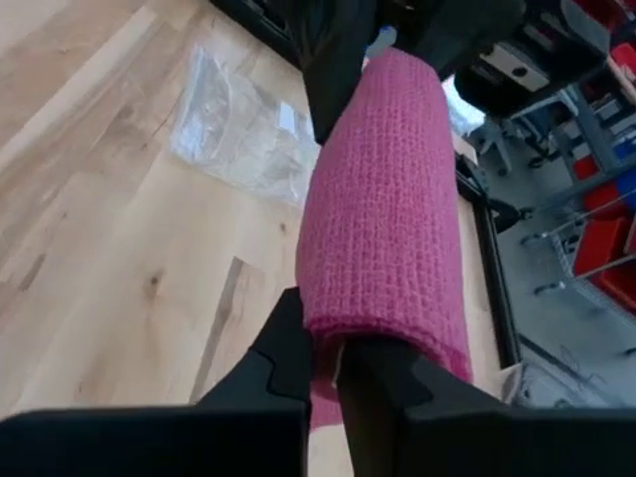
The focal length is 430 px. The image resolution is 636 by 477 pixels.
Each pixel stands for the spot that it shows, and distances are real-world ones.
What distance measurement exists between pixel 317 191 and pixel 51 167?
9.81 inches

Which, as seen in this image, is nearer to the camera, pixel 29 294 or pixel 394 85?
pixel 394 85

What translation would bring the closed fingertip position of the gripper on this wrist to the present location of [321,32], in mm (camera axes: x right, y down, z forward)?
(0, -92, 43)

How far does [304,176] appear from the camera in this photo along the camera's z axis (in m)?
0.451

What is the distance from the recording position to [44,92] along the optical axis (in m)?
0.301

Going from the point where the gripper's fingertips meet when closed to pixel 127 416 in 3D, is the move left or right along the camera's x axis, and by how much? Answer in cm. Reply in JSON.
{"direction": "left", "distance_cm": 1.6}

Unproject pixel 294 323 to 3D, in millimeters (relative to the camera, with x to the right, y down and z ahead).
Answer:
(-5, 17, 86)

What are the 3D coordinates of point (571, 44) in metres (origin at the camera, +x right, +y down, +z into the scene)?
(0.110, -0.085, 0.196)

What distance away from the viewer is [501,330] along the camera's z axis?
1.767 feet

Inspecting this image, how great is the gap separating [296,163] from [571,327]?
291.6 centimetres

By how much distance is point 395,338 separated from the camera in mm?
81

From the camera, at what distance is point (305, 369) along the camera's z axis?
0.068m

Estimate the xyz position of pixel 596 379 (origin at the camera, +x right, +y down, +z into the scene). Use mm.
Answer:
(1636, 834, 2659)

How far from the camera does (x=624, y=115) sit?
322.2 cm

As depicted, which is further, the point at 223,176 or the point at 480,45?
the point at 223,176

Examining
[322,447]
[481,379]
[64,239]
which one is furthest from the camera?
[481,379]

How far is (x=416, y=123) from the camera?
12.0 centimetres

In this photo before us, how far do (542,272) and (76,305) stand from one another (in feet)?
10.420

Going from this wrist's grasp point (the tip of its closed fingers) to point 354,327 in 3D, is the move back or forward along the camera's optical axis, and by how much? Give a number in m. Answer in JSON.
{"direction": "back", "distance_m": 0.028}

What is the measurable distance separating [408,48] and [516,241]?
3062 mm

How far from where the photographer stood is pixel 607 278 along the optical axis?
2677mm

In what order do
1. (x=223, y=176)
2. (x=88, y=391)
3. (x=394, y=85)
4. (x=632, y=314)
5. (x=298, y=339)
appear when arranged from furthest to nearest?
(x=632, y=314)
(x=223, y=176)
(x=88, y=391)
(x=394, y=85)
(x=298, y=339)

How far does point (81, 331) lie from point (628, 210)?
3.240 metres

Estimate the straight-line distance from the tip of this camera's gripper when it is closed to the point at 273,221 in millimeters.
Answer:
288

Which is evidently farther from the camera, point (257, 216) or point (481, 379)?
point (481, 379)

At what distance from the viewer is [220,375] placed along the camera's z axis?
285 millimetres

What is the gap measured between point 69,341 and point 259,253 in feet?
0.540
